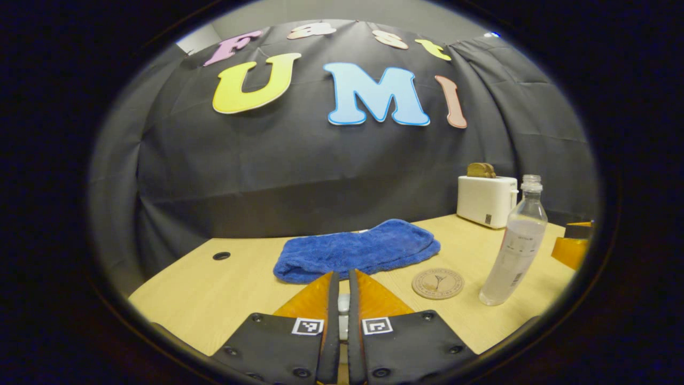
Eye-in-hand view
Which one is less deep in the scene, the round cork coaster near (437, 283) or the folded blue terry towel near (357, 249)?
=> The round cork coaster
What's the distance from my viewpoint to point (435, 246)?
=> 31.9 centimeters
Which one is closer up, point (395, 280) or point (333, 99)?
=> Point (395, 280)
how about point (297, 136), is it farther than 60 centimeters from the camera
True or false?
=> False
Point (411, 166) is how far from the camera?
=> 55.0 centimeters
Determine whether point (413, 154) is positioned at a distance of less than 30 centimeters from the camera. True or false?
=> False
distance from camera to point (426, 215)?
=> 59.2 centimeters
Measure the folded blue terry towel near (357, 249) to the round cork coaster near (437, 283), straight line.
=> 18.5 centimeters
